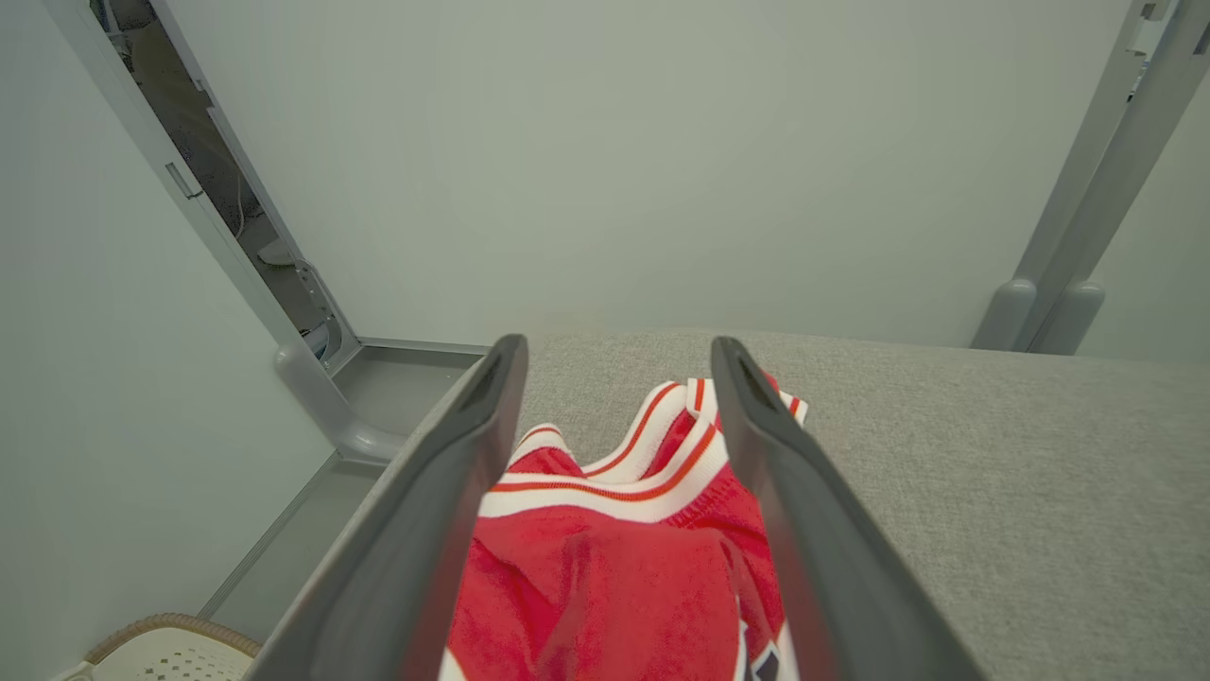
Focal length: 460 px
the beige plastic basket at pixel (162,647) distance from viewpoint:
401 mm
